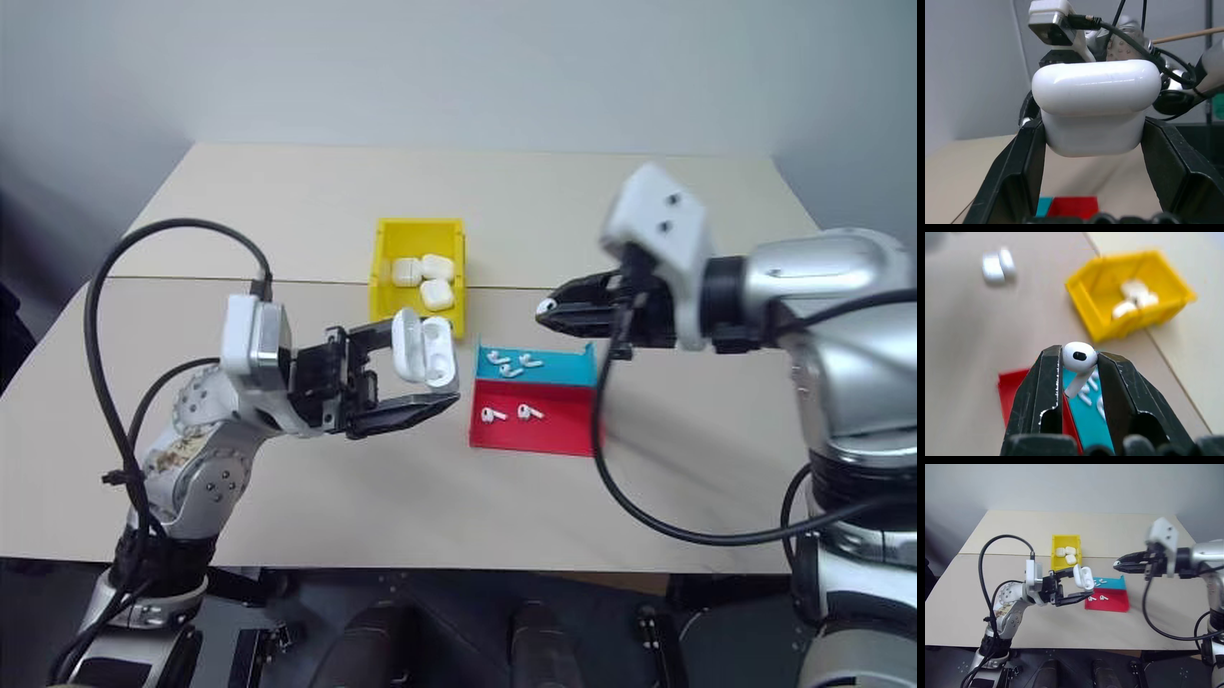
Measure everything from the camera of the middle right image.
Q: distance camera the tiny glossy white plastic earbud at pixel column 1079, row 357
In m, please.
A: 0.098 m.
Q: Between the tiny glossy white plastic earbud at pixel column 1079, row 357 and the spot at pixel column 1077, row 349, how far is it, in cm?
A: 0.4 cm.
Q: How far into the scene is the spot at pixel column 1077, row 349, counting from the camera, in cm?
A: 10.0 cm.
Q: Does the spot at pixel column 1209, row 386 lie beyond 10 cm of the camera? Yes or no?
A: Yes.
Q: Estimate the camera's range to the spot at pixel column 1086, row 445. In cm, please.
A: 24.6 cm.
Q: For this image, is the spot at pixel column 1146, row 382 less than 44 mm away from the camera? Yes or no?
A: No.
